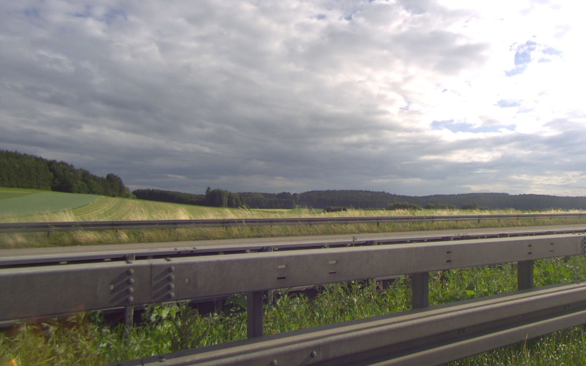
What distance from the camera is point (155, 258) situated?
9943 mm

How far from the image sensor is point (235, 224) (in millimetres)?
16513

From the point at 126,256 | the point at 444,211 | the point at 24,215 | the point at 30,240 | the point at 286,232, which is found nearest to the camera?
the point at 126,256

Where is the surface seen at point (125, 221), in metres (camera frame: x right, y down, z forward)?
(-6.03, 1.35, 14.49)

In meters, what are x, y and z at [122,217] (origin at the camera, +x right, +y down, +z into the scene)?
(-6.59, 1.31, 15.61)

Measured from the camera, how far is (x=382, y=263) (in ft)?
31.2

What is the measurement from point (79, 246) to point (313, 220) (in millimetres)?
9410

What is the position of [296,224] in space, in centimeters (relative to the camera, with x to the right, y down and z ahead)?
(20, 191, 1848)

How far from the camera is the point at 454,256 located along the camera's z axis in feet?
34.7

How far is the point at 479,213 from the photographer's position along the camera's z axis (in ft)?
76.6

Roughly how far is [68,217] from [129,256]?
5580 mm

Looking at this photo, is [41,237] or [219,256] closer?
[219,256]

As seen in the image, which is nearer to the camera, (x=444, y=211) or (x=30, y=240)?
(x=30, y=240)

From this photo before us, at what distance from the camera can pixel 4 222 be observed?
12.9 m

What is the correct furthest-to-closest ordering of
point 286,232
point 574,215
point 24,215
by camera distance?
point 574,215 → point 286,232 → point 24,215

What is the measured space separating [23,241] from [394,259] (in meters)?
11.5

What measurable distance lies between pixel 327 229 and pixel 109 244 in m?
9.08

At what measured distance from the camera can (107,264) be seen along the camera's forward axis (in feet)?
30.0

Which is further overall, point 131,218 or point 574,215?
point 574,215

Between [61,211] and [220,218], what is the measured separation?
5.46 meters

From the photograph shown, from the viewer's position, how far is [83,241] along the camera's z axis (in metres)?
13.5

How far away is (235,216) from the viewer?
16245 mm

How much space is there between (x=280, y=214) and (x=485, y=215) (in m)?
13.6
